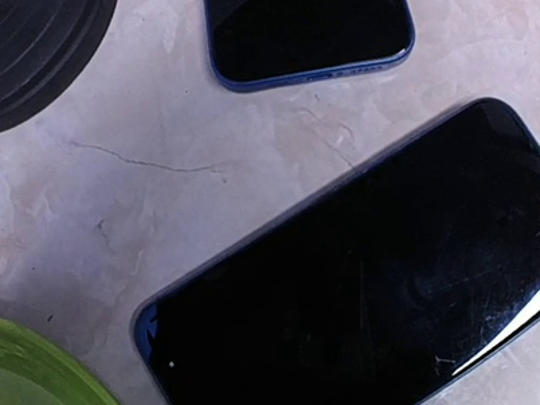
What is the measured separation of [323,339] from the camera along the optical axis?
0.457 feet

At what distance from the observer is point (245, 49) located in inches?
6.21

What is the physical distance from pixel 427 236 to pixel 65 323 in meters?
0.127

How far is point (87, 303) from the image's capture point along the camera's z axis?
156 mm

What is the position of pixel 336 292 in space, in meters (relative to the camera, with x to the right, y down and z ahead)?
(0.020, 0.027, 0.141)

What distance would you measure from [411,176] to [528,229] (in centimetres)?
4.2

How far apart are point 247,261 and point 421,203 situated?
57 millimetres

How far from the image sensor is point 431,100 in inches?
6.11

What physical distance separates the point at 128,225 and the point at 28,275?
0.148ft

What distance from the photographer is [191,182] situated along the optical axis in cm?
15.9

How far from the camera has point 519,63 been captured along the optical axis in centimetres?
15.4

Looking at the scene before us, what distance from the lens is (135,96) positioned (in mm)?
166

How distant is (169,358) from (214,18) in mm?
117

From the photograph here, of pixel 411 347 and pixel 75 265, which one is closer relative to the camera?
pixel 411 347

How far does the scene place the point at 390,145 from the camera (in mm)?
154

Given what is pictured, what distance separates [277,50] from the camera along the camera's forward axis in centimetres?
15.6

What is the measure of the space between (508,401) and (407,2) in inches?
5.78

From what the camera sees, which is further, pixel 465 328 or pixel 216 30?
pixel 216 30

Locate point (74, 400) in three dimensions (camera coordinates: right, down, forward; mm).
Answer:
(-65, 65, 140)

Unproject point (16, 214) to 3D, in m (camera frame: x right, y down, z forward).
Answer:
(-0.097, 0.004, 0.164)

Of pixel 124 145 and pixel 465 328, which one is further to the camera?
pixel 124 145
